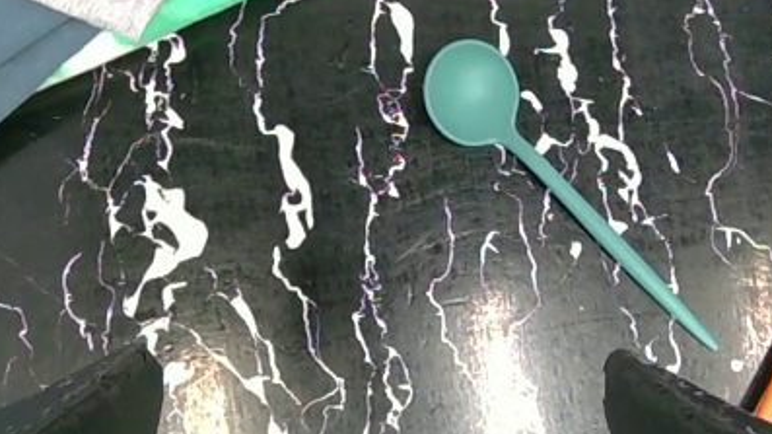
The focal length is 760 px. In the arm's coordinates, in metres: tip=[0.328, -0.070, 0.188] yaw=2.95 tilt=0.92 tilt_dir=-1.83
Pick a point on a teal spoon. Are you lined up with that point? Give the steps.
Teal spoon: at (469, 78)
Spot straight below the gripper: (357, 335)
Offset right in the picture ≈ 0.045 m
Offset up in the picture ≈ 0.109 m
Picture right, in the arm's axes = (cos(yaw), sin(yaw)) = (cos(2.95), sin(2.95)) = (-0.982, 0.190)
Picture up, in the arm's axes = (-sin(yaw), cos(yaw)) = (-0.190, -0.982)
Move = offset right × picture right + offset up × picture up = 0.045 × (-0.982, 0.190) + 0.109 × (-0.190, -0.982) = (-0.065, -0.098) m
Target = tip + move = (0.328, -0.070) + (-0.065, -0.098) = (0.263, -0.168) m
Length of the move = √((-0.065)² + (-0.098)²) = 0.118 m
Lined up (within 0.02 m)? 0.118 ≥ 0.02, so no
